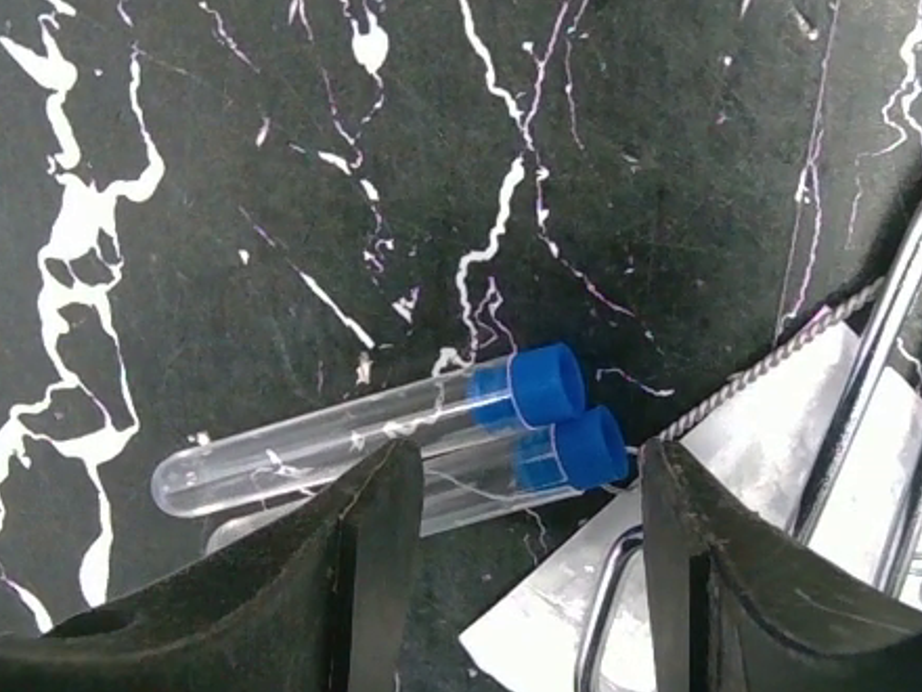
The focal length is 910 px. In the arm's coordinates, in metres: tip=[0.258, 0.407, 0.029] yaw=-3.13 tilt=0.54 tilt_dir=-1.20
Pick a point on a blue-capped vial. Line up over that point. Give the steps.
Blue-capped vial: pixel (514, 395)
Where the gripper would land: (527, 457)
Offset right in the picture ≈ -0.001 m
Offset up in the picture ≈ 0.012 m
Picture right, in the arm's axes = (cos(yaw), sin(yaw)) = (cos(-3.13), sin(-3.13)) = (-1.000, -0.012)
Picture up, in the arm's axes = (-sin(yaw), cos(yaw)) = (0.012, -1.000)
Move = offset right · picture right + offset up · picture up = -0.001 · (-1.000, -0.012) + 0.012 · (0.012, -1.000) = (0.001, -0.012) m
Goal = tip + move = (0.258, 0.407) + (0.001, -0.012) = (0.259, 0.395) m
Length of the move = √(0.001² + (-0.012)²) = 0.012 m
Lined up before moving (within 0.02 m)? 0.012 < 0.02, so yes
